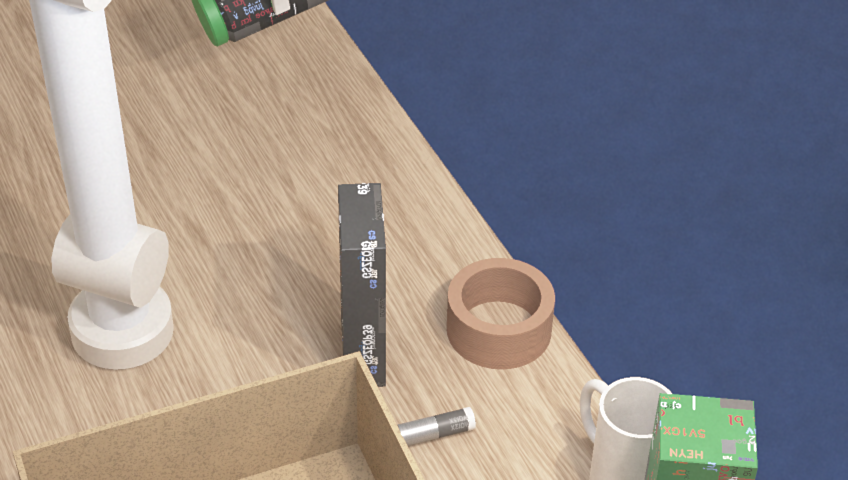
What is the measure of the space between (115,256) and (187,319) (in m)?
0.150

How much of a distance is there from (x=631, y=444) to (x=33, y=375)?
570 millimetres

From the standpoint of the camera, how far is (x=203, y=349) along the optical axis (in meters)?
1.610

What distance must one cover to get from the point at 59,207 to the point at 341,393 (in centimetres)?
44.5

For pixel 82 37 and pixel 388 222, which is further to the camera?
pixel 388 222

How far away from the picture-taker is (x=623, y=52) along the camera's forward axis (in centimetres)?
313.1

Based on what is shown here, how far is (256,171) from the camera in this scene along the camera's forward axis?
1793 mm

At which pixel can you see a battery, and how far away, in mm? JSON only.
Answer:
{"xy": [437, 426], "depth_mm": 1523}

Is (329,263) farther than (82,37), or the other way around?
(329,263)

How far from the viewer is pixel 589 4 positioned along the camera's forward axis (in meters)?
3.236

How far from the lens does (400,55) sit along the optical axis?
3.113 m

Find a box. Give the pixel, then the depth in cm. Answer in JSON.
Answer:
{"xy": [363, 275], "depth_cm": 147.4}

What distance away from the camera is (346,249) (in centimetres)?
145.1

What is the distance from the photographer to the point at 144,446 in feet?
4.650

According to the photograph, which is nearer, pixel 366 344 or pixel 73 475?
pixel 73 475

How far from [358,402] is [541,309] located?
0.214m

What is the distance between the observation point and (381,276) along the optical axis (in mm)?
1476

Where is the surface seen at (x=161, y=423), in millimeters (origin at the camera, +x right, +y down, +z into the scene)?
(-219, 153, 1406)

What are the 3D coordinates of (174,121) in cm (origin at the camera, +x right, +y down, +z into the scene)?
(-27.3, -13.0, 184.9)
